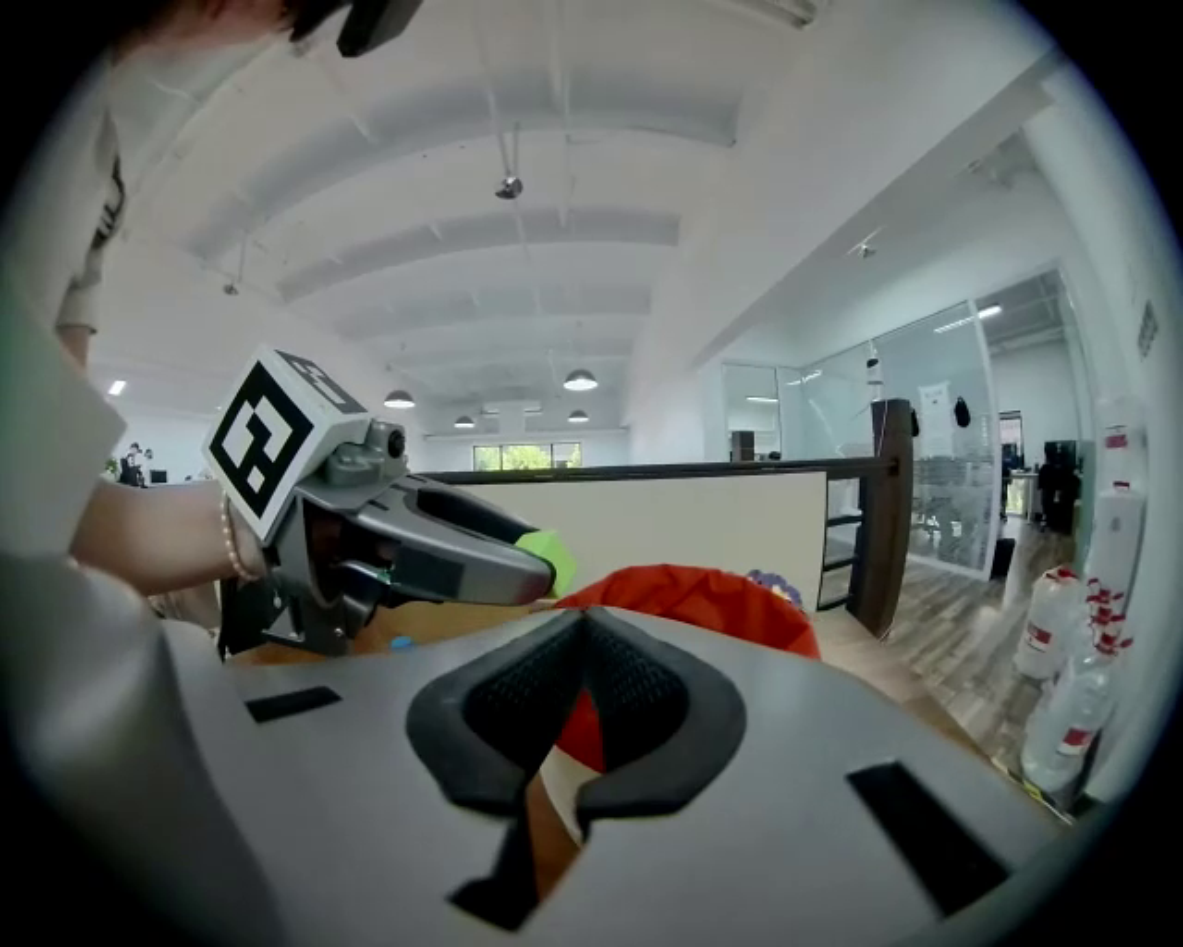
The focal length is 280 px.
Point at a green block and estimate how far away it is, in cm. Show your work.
Location: (544, 544)
Edges: (533, 533), (568, 585)
Size in pixels = √((568 − 533)² + (585 − 533)²) = 63 px
Actual size ≈ 3.6 cm
Distance from the camera = focal length × actual size ÷ size in pixels = 280 × 3.6 ÷ 63 = 16.0 cm
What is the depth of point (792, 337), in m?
3.16
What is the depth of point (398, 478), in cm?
15.9
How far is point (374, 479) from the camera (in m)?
0.13
